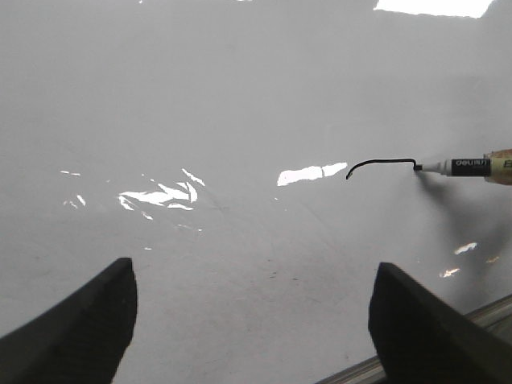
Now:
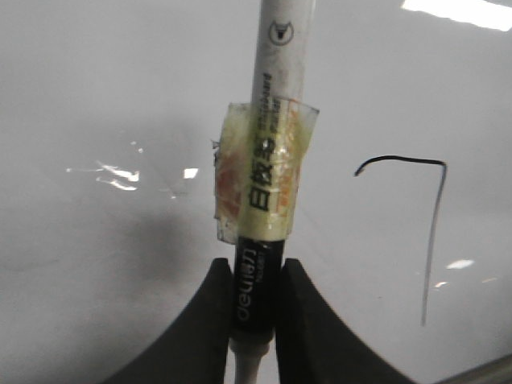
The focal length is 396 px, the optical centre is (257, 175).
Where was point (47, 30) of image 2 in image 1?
[125, 106]
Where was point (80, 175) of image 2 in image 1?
[155, 202]
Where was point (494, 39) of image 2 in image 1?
[442, 59]
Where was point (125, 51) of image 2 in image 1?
[176, 112]
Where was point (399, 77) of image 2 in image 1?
[371, 100]
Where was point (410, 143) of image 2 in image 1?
[386, 149]
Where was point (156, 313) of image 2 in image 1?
[215, 297]
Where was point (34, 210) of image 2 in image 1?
[128, 231]
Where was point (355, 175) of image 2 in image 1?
[346, 178]
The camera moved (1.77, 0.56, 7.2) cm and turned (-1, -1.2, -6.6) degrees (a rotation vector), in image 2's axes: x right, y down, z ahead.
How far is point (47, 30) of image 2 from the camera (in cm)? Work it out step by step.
Same point in image 1: (125, 106)
Lens distortion: small
Without the rotation = (125, 106) rotated by (1, 1.2, 6.6) degrees = (143, 85)
Parallax in x = 143 - 47 = 96 px
Pixels from centre = 143 - 257 = -114 px
Depth = (focal length × move right - pixels from centre × move ahead) / parallax = (396 × 1.77 - (-114) × 7.2) / 96 = (700.92 - (-820.8)) / 96 = 1521.72 / 96 = 15.9 cm
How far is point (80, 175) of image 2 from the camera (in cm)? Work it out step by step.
Same point in image 1: (155, 202)
Lens distortion: small
Without the rotation = (155, 202) rotated by (1, 1.2, 6.6) degrees = (162, 184)
Parallax in x = 162 - 80 = 82 px
Pixels from centre = 162 - 257 = -95 px
Depth = (focal length × move right - pixels from centre × move ahead) / parallax = (396 × 1.77 - (-95) × 7.2) / 82 = (700.92 - (-684)) / 82 = 1384.92 / 82 = 16.9 cm
